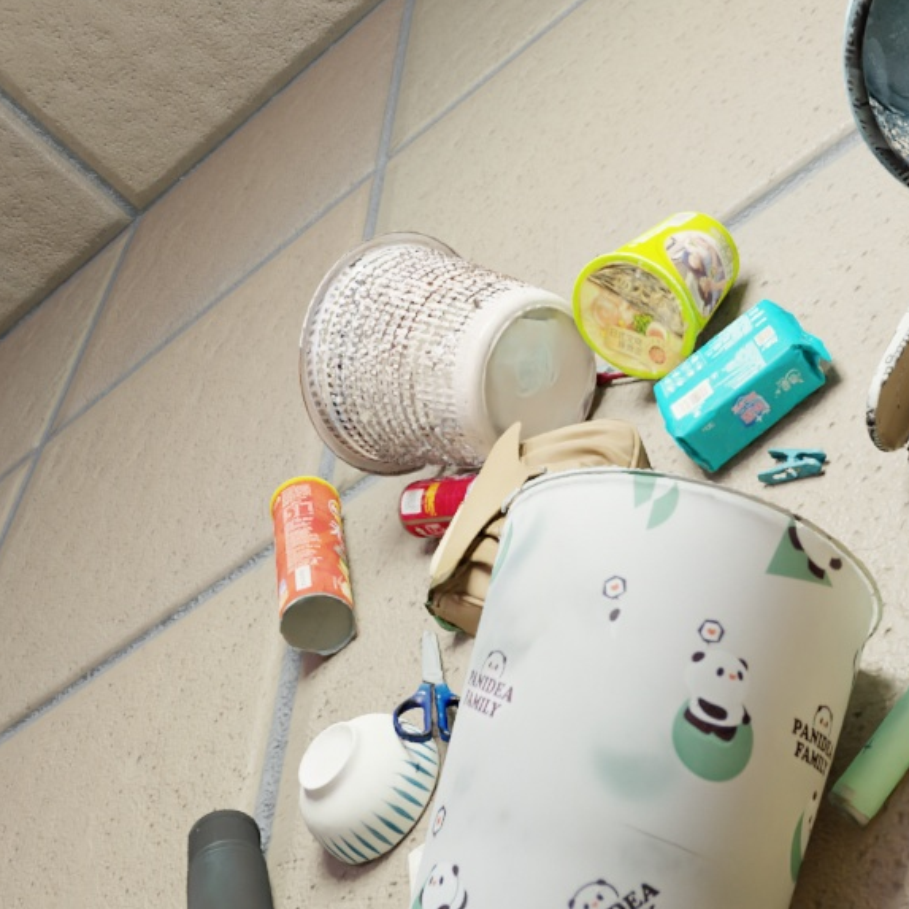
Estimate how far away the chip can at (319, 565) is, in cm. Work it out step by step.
Opposite edges: (305, 476), (321, 656)
Real size across the view: about 17.2 cm
Size in the image = sqrt((321 - 305)^2 + (656 - 476)^2) = 181 px
Focal length: about 1460 px
Depth = focal length * real size / size in the image = 1460 * 17.2 / 181 = 138.7 cm
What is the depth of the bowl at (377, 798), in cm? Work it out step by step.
Opposite edges: (369, 714), (369, 862)
Real size across the view: about 11.3 cm
Size in the image = 862 - 714 = 148 px
Depth = focal length * real size / size in the image = 1460 * 11.3 / 148 = 111.5 cm
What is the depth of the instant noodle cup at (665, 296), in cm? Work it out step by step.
Opposite edges: (584, 339), (738, 254)
Real size across the view: about 14.6 cm
Size in the image = sqrt((738 - 584)^2 + (339 - 254)^2) = 176 px
Depth = focal length * real size / size in the image = 1460 * 14.6 / 176 = 121.1 cm
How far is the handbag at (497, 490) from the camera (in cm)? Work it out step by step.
Opposite edges: (429, 612), (629, 422)
Real size across the view: about 20.6 cm
Size in the image = sqrt((629 - 429)^2 + (612 - 422)^2) = 276 px
Depth = focal length * real size / size in the image = 1460 * 20.6 / 276 = 109.0 cm
